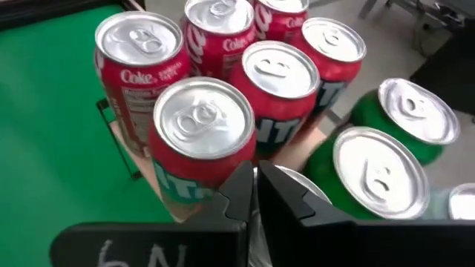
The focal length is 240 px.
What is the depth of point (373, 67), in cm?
200.6
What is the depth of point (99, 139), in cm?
39.9
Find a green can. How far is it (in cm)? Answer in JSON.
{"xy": [399, 108], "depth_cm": 15.8}
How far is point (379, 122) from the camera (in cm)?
15.9
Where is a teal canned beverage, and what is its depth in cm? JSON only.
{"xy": [453, 200], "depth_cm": 12.9}
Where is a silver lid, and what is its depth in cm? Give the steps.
Pixel: (203, 114)
Edge pixels: (154, 118), (253, 118)
Size in pixels = 253 - 154 = 99 px
Physical size ≈ 5.3 cm
Distance = focal length × physical size / size in pixels = 240 × 5.3 / 99 = 12.8 cm
